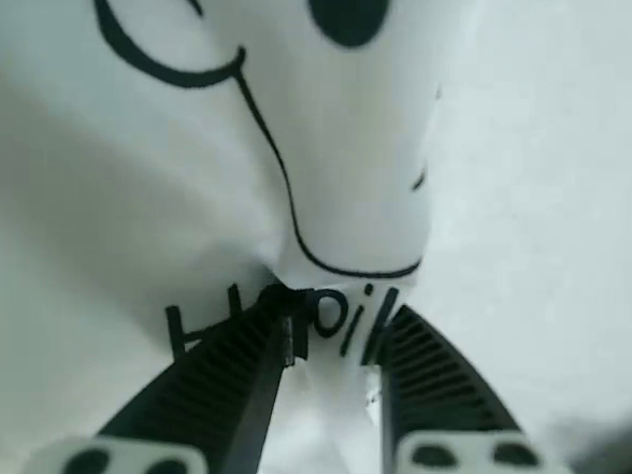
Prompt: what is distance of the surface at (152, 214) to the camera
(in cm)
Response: The camera is 11.4 cm from the surface at (152, 214).

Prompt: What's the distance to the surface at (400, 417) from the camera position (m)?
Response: About 0.087 m.

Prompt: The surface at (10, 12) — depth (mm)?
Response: Its depth is about 88 mm.

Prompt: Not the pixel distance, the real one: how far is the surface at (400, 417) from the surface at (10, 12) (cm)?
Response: My estimate is 10.1 cm.

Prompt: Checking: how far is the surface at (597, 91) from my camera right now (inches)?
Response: Somewhere near 3.1 in.

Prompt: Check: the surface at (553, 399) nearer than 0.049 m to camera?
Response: no

